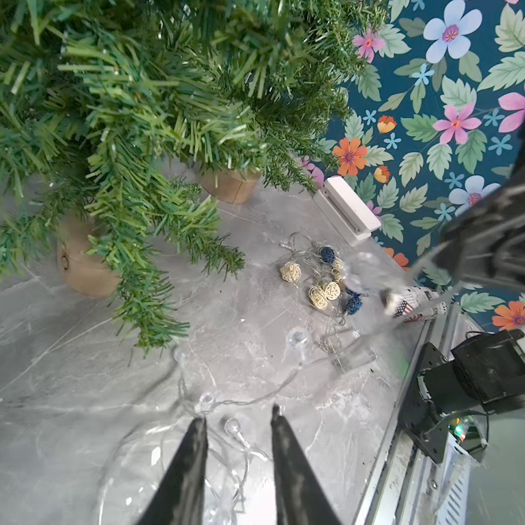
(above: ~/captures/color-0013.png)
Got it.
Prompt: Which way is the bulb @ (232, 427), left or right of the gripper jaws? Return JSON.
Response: {"result": "left"}

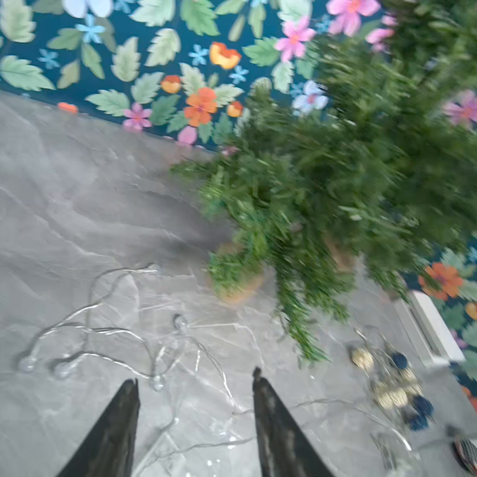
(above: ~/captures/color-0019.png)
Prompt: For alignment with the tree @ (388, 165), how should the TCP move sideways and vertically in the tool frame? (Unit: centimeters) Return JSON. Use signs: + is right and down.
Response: {"right_cm": 15.7, "down_cm": -4.0}

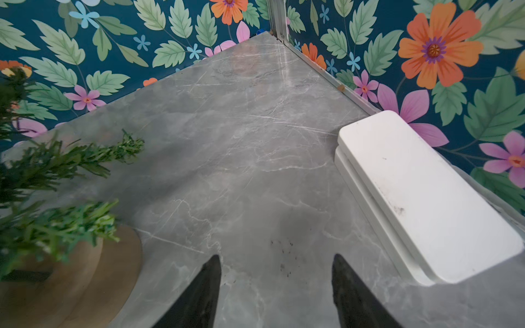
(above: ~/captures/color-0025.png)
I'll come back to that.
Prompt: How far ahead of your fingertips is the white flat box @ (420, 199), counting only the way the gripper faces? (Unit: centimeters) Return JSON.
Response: {"result_cm": 6.1}

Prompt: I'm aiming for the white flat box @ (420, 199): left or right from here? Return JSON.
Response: {"result": "right"}

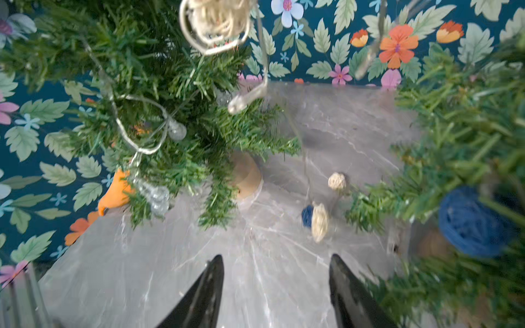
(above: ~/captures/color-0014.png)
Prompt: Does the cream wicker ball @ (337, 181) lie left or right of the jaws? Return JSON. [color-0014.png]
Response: {"result": "right"}

